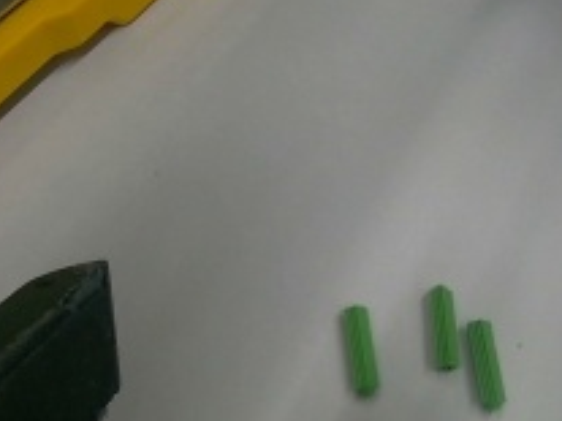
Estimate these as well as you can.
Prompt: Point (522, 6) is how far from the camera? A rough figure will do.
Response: About 252 mm from the camera.

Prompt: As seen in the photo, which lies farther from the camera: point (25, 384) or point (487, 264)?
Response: point (487, 264)

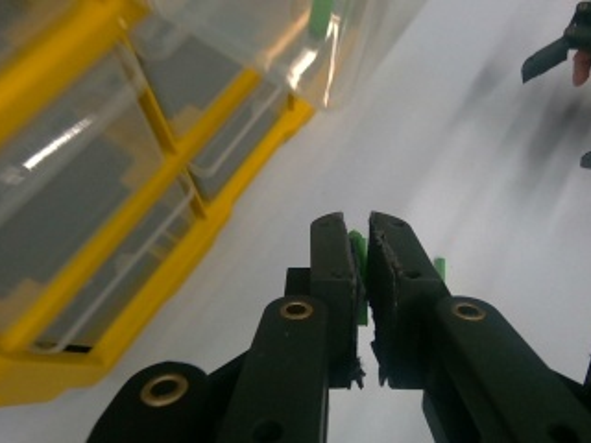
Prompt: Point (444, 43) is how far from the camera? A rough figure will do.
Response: About 424 mm from the camera.

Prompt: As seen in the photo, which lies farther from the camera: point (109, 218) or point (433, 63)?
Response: point (433, 63)

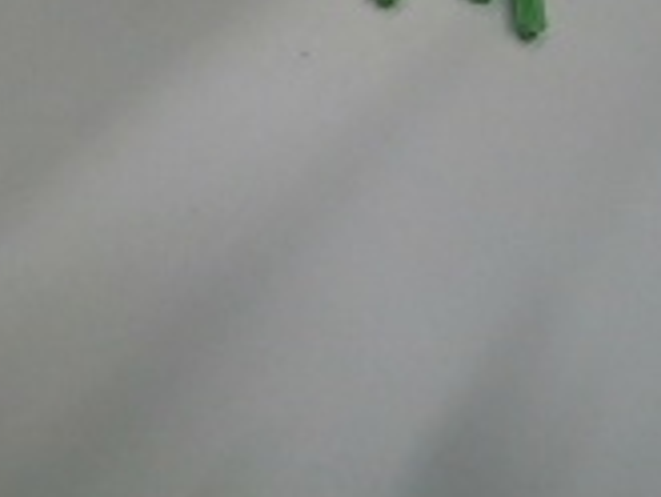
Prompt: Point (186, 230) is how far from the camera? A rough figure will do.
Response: About 165 mm from the camera.

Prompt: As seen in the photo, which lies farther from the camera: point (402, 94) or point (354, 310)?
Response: point (402, 94)

